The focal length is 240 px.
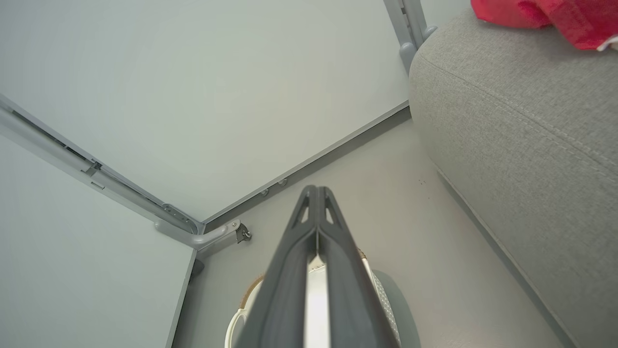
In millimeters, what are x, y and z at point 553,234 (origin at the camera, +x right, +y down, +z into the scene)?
(213, 54, 198)

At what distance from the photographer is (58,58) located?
1.802 ft

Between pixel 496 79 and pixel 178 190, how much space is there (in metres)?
0.921

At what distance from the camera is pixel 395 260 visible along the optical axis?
520 millimetres

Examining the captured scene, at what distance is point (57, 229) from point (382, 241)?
30.93 inches

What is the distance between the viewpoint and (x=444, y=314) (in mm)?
410

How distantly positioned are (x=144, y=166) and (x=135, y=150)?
6.6 cm

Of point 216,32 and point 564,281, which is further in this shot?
point 216,32

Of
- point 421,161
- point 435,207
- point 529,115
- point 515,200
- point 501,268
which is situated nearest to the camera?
point 529,115

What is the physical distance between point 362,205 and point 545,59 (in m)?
0.500

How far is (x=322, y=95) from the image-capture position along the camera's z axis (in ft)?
2.264

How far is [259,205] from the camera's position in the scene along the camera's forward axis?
0.954 meters

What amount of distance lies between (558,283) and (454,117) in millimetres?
204

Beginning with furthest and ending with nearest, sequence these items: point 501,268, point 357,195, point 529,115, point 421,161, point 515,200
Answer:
point 357,195 → point 421,161 → point 501,268 → point 515,200 → point 529,115

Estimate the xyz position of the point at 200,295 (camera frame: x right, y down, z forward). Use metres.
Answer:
(-0.379, 0.428, 0.821)

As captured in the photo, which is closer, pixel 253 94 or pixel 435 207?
pixel 435 207

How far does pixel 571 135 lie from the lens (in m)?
0.174

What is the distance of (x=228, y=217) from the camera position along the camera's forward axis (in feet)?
3.319

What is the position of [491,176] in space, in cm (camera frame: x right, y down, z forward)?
(20.0, 0.4, 25.6)

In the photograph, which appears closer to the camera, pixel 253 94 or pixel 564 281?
pixel 564 281

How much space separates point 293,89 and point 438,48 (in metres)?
0.405

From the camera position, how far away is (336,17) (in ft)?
1.875

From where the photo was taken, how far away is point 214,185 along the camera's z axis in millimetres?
857
